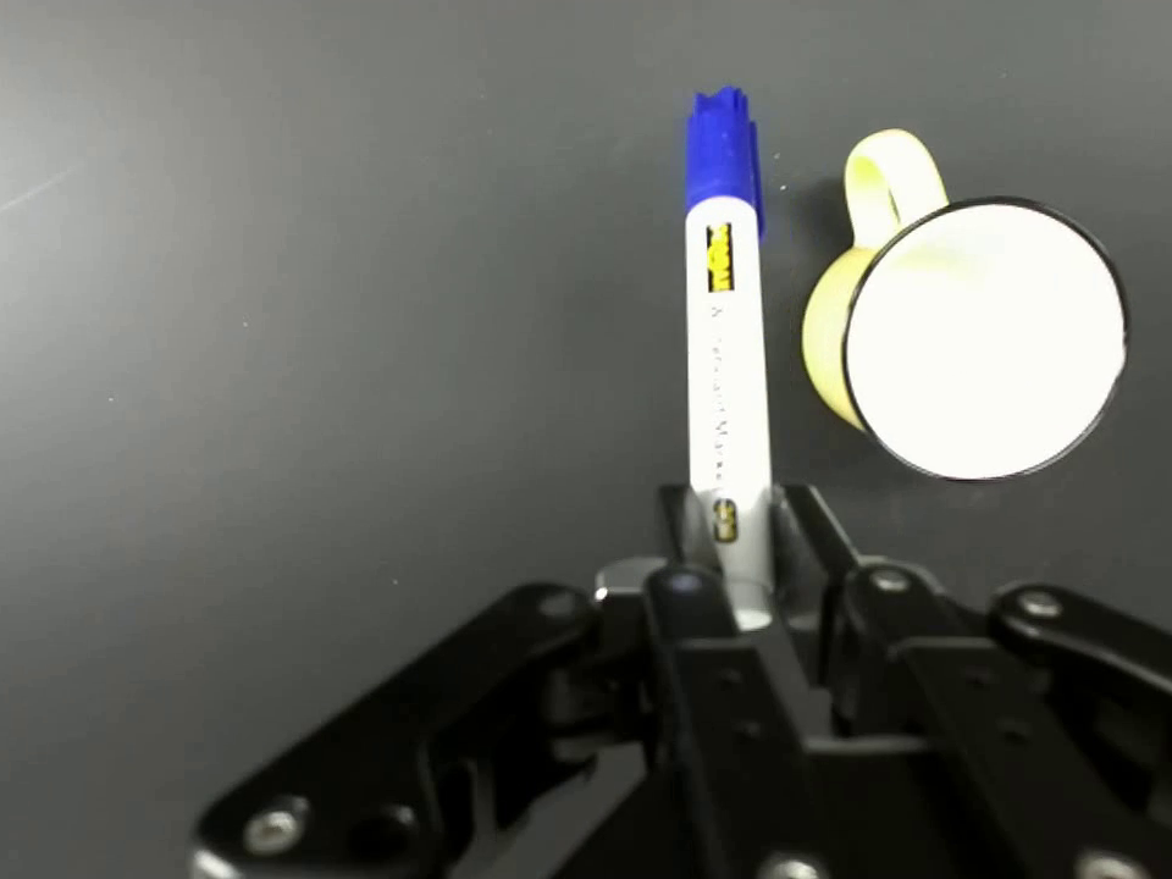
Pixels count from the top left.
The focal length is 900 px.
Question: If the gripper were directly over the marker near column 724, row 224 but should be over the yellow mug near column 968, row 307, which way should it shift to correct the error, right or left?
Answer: right

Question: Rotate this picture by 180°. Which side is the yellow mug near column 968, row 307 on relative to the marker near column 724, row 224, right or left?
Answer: left

